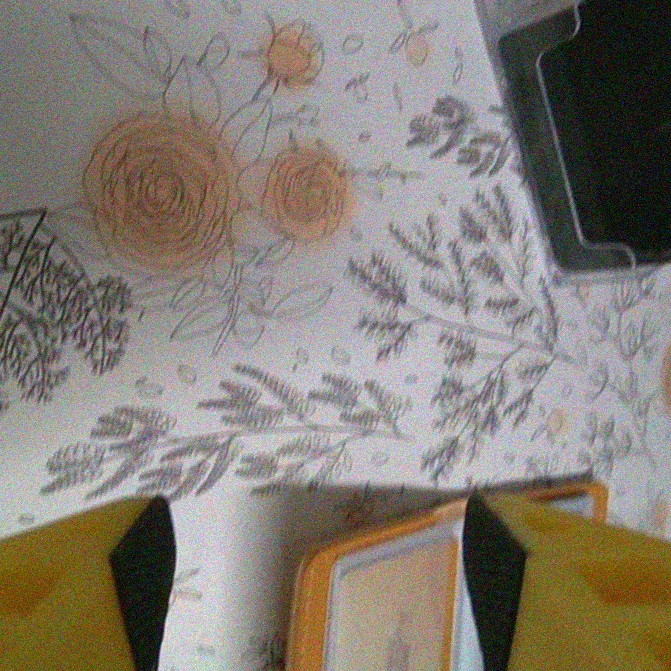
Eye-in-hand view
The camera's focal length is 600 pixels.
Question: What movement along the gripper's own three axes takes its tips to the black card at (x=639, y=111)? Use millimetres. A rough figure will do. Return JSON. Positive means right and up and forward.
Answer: {"right_mm": 104, "up_mm": 45, "forward_mm": 128}

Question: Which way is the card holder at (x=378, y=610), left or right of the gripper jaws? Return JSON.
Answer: {"result": "right"}

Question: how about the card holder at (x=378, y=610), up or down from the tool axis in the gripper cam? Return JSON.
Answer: {"result": "down"}

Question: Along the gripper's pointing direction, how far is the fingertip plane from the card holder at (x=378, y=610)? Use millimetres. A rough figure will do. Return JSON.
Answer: {"result_mm": 50}

